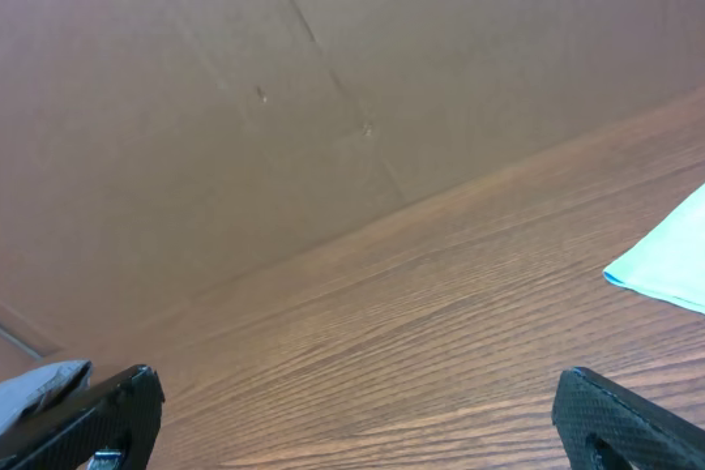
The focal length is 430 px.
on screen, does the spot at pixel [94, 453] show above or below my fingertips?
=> Below.
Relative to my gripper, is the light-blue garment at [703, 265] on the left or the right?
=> Right.
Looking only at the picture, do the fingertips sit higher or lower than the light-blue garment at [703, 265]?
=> Lower.
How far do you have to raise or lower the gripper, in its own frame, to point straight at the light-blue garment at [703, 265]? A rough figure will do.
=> Down by 7 centimeters.
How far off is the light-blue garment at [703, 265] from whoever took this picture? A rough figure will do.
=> 30 centimeters.
